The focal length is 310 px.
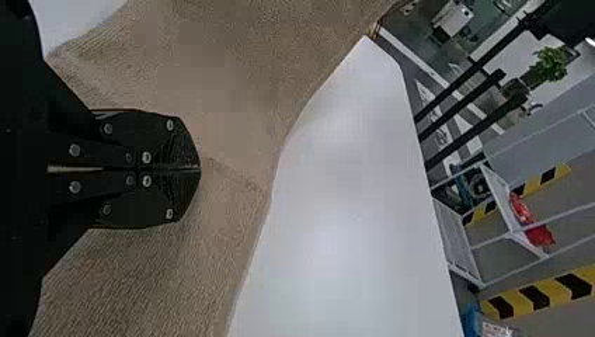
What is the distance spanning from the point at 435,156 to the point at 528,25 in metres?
0.884

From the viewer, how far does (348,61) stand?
55.9 cm

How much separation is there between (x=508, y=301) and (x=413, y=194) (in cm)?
184.9

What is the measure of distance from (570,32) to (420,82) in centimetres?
301.7

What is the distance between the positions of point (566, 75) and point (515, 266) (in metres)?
8.511

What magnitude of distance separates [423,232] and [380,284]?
11.4 cm

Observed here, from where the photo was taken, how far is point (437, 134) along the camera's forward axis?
11.098 feet

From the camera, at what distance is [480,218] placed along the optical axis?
212.7cm

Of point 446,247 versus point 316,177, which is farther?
point 446,247

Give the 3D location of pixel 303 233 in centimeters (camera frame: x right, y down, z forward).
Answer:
(0.1, 5.5, 25.2)

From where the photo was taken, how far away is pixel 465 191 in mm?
2386

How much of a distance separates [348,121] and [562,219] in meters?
1.882

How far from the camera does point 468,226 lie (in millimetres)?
2170

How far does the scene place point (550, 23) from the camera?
153.0 centimetres

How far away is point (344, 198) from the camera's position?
31.1 cm

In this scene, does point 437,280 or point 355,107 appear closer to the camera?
point 437,280

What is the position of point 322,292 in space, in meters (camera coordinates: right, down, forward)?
(0.015, 0.094, 0.227)

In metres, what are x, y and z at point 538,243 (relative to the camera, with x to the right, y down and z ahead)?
(1.225, 0.397, 1.566)

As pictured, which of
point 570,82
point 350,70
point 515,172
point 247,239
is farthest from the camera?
point 570,82

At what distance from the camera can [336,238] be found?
0.886ft

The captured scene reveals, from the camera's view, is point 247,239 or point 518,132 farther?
point 518,132

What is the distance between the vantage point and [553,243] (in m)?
1.529

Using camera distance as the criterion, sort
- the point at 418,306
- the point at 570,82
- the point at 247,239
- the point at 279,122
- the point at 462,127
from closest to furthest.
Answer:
the point at 247,239
the point at 418,306
the point at 279,122
the point at 462,127
the point at 570,82
